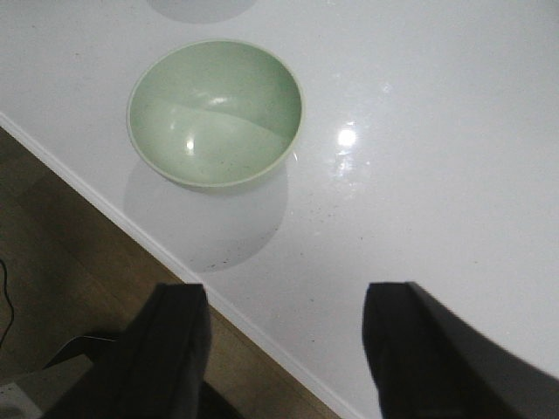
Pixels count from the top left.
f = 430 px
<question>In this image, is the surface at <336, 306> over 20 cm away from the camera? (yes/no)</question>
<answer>Yes</answer>
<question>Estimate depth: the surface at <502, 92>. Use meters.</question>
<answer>Maybe 0.406 m.</answer>
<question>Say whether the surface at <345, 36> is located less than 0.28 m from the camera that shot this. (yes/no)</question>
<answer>No</answer>
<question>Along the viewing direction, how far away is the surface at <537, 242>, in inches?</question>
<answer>Estimated at 13.7 in.</answer>
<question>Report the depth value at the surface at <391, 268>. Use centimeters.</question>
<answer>Its depth is about 33.8 cm.</answer>
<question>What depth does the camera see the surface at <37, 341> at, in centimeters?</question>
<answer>Approximately 99.1 cm.</answer>
